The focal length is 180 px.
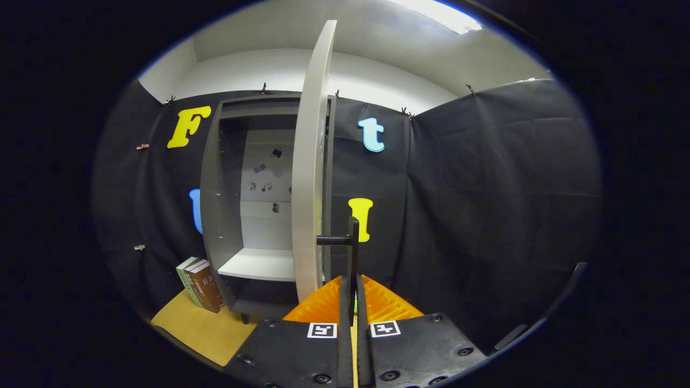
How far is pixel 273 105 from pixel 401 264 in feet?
3.905

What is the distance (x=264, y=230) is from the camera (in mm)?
709

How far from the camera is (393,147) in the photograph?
1.050 m

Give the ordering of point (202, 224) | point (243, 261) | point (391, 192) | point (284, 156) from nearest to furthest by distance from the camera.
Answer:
point (202, 224) < point (243, 261) < point (284, 156) < point (391, 192)

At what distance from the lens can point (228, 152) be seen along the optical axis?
502 millimetres

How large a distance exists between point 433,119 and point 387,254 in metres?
1.003

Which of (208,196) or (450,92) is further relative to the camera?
(450,92)

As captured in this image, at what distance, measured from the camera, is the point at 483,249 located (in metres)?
0.574

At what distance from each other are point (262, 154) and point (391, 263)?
1.055 meters

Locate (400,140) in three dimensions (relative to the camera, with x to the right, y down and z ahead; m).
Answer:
(0.335, -0.456, 1.063)

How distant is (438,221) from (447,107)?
0.737 meters

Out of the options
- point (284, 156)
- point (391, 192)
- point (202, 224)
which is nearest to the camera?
point (202, 224)

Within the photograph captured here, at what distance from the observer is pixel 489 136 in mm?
540

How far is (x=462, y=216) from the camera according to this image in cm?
71.0

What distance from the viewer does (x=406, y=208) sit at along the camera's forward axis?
108.6 centimetres

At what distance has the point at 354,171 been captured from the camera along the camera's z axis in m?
0.993

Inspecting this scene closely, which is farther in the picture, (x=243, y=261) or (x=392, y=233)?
(x=392, y=233)

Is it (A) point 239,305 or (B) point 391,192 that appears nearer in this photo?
(A) point 239,305

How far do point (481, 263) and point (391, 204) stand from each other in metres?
0.656

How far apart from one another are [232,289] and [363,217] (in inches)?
31.50

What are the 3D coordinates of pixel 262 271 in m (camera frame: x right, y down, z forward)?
(-0.277, 0.258, 0.475)

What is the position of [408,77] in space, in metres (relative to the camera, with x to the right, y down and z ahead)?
(0.555, -1.329, 1.189)

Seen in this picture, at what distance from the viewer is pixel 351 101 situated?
0.978m
